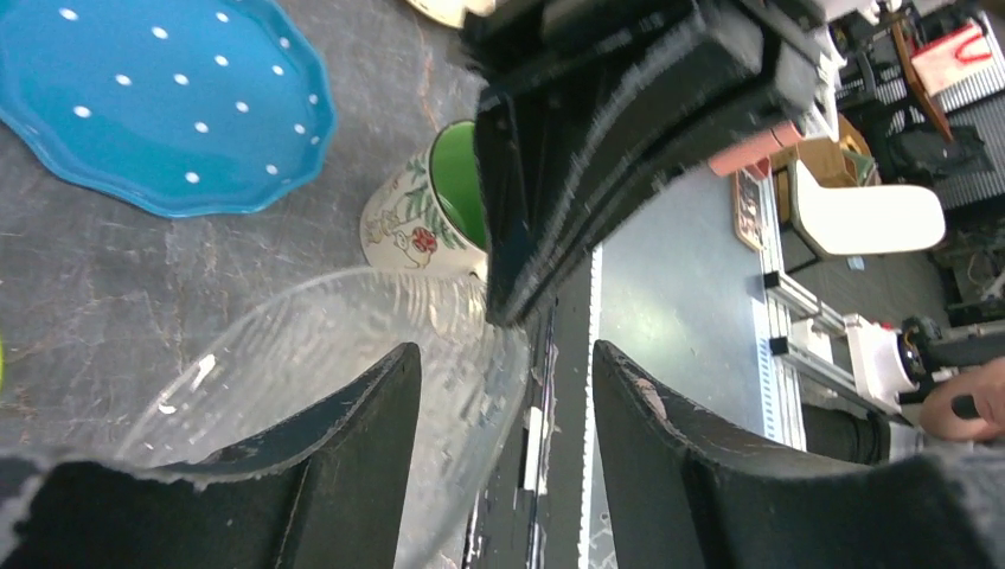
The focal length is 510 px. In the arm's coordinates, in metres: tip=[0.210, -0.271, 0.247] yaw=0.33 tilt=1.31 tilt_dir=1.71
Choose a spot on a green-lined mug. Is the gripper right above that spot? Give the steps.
Green-lined mug: at (416, 219)
Where the gripper would land: (290, 424)
Gap right in the picture ~ 0.042 m
Gap up in the picture ~ 0.126 m
Picture right, in the arm's axes = (cos(yaw), sin(yaw)) = (cos(0.33), sin(0.33)) = (0.946, 0.324)
Picture up, in the arm's axes = (-sin(yaw), cos(yaw)) = (-0.324, 0.946)
Move = gap right * picture right + gap up * picture up = 0.042 * (0.946, 0.324) + 0.126 * (-0.324, 0.946) = (-0.001, 0.133) m
Goal = tip + move = (0.210, -0.271) + (-0.001, 0.133) = (0.209, -0.138) m
Length of the move = sqrt((-0.001)**2 + 0.133**2) = 0.133 m
Lined up (within 0.02 m)? 0.133 >= 0.02, so no
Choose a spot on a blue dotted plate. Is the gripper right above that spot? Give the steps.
Blue dotted plate: at (154, 107)
Where the gripper would land: (290, 424)
Gap right in the picture ~ -0.114 m
Gap up in the picture ~ 0.186 m
Picture right, in the arm's axes = (cos(yaw), sin(yaw)) = (cos(0.33), sin(0.33)) = (0.946, 0.324)
Picture up, in the arm's axes = (-sin(yaw), cos(yaw)) = (-0.324, 0.946)
Move = gap right * picture right + gap up * picture up = -0.114 * (0.946, 0.324) + 0.186 * (-0.324, 0.946) = (-0.168, 0.139) m
Goal = tip + move = (0.210, -0.271) + (-0.168, 0.139) = (0.042, -0.132) m
Length of the move = sqrt((-0.168)**2 + 0.139**2) = 0.218 m
Lined up (within 0.02 m)? 0.218 >= 0.02, so no
